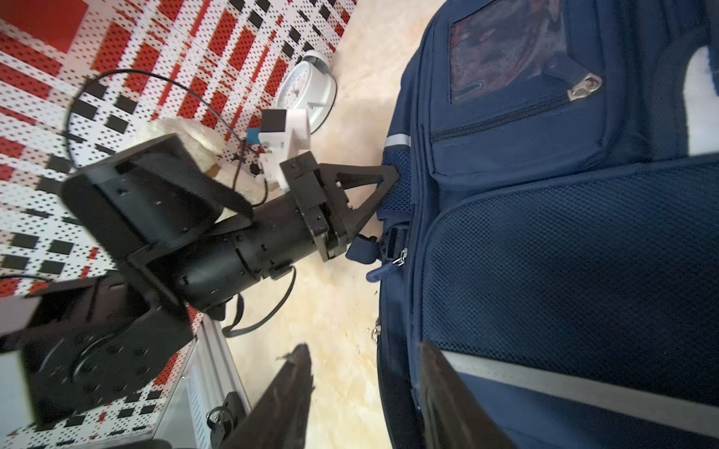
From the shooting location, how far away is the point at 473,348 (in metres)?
0.15

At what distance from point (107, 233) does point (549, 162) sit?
27.4 centimetres

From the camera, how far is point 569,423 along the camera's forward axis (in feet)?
0.40

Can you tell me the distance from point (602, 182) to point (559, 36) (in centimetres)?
10.7

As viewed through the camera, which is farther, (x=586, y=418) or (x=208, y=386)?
(x=208, y=386)

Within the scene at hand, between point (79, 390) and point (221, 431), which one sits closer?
point (79, 390)

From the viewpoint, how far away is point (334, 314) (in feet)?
0.97

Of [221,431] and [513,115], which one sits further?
[221,431]

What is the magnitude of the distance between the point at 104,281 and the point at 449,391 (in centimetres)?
24.4

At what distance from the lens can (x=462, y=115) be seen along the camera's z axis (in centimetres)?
21.0

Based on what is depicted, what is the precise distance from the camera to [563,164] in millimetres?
150

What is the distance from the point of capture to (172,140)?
17.1 cm

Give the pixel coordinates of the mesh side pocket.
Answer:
[401, 186]

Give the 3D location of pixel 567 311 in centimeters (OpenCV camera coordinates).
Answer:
(10.8, 4.3, 13.0)

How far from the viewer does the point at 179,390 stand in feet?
1.66

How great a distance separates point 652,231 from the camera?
118 millimetres

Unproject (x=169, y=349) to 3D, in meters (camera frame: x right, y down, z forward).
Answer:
(-0.132, 0.082, 0.175)

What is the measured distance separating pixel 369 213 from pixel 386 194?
28 millimetres
